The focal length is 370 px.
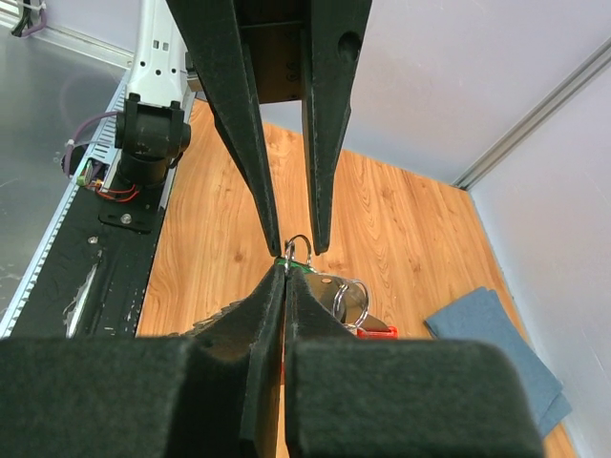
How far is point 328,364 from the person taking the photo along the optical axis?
32mm

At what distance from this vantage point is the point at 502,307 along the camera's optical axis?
28.32 inches

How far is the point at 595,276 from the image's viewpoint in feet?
2.186

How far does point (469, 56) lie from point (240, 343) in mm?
840

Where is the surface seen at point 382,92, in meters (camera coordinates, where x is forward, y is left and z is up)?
(0.801, -0.173, 0.291)

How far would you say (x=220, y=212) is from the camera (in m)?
0.590

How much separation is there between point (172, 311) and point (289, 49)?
0.404m

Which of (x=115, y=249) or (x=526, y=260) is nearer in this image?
(x=115, y=249)

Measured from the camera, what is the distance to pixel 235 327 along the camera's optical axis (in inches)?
3.33

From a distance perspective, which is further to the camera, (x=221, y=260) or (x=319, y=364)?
(x=221, y=260)

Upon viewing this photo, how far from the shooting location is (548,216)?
77.6cm

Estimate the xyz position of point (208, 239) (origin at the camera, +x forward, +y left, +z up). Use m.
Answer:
(0.552, 0.140, -0.019)

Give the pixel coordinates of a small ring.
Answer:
(298,246)

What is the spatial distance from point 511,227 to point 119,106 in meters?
0.853

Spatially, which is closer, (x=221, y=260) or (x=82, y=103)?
(x=221, y=260)

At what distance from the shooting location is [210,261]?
1.744 feet

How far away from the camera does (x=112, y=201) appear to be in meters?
0.514
